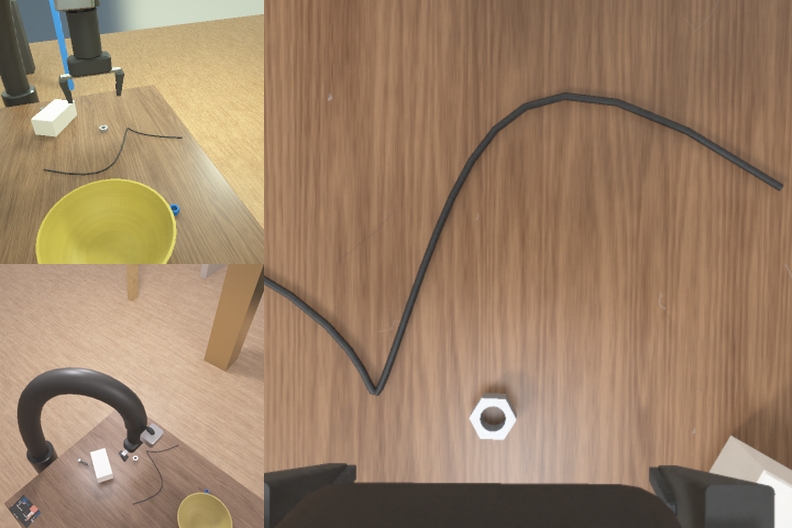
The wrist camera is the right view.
From the wrist camera view, how far is the nut @ (493, 429) from the fingertips? Measure in cm.
Answer:
7.0
